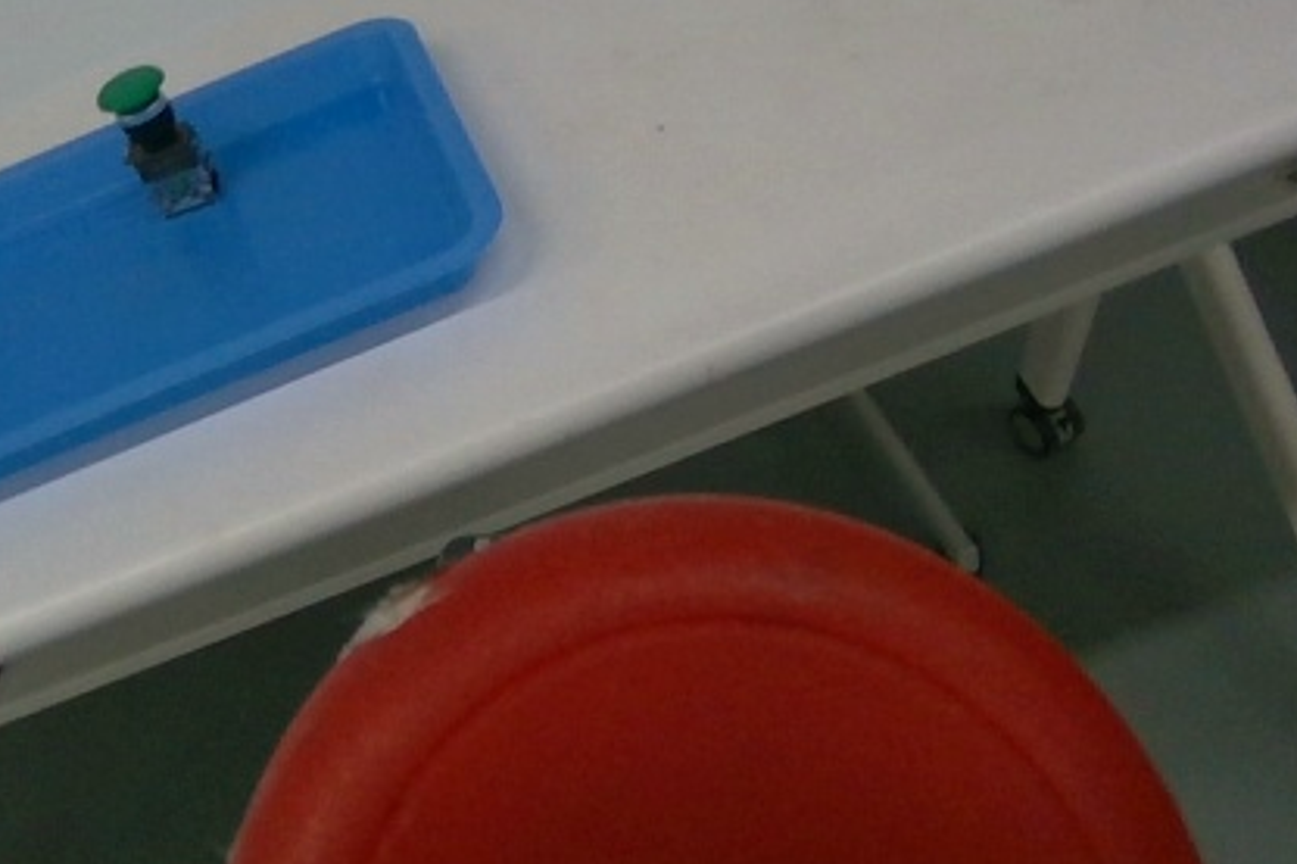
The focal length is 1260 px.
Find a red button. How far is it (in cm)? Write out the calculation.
Location: (715, 793)
Opposite edges: (257, 793), (1170, 793)
Span in pixels = 1170 − 257 = 913 px
Actual span ≈ 5.5 cm
Distance from the camera = focal length × actual span ÷ span in pixels = 1260 × 5.5 ÷ 913 = 7.6 cm
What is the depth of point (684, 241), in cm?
55.1
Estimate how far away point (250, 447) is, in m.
0.539
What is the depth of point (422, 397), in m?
0.528
